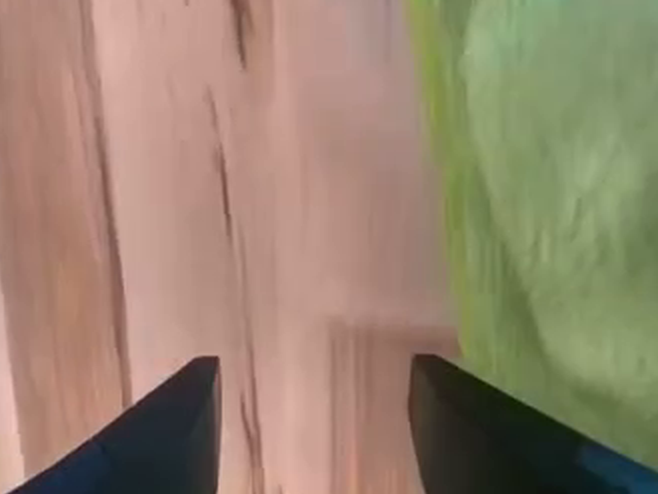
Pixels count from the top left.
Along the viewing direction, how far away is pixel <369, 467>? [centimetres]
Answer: 14.7 centimetres.
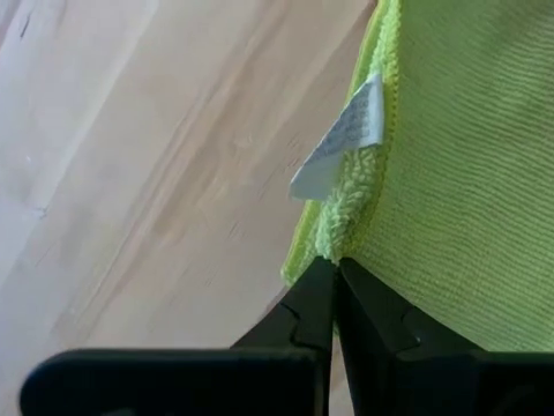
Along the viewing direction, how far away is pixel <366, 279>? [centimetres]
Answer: 8.7 centimetres.
